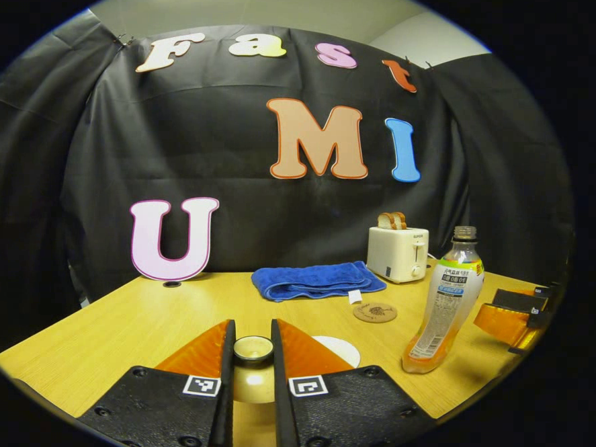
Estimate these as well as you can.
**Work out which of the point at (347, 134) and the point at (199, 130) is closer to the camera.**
point at (199, 130)

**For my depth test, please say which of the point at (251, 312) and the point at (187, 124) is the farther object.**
point at (187, 124)

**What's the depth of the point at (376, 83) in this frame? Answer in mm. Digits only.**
797

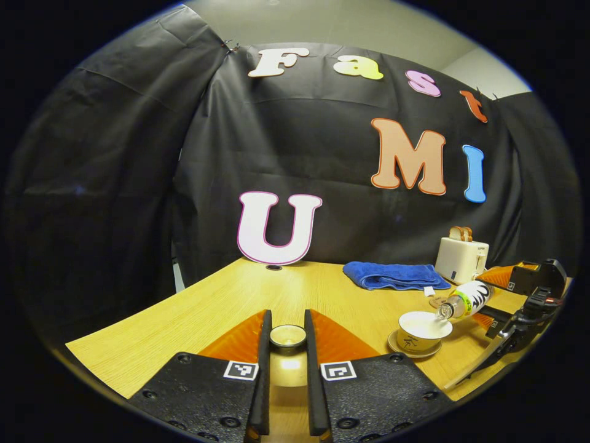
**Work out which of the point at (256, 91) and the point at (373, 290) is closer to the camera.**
point at (373, 290)

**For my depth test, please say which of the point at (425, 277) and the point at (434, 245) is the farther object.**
point at (434, 245)

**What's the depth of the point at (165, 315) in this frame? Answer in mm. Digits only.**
223

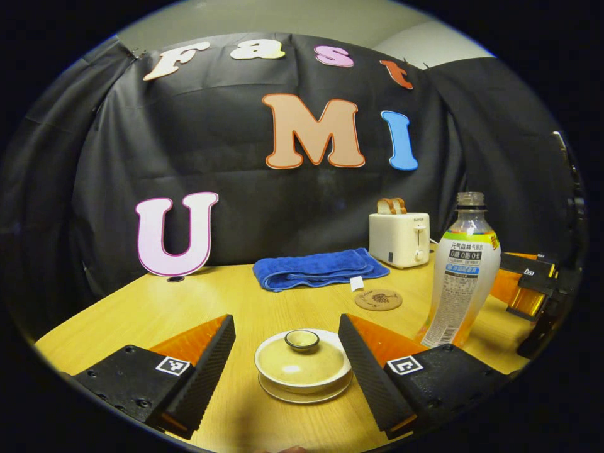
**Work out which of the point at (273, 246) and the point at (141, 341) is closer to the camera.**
point at (141, 341)

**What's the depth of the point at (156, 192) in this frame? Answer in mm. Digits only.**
581

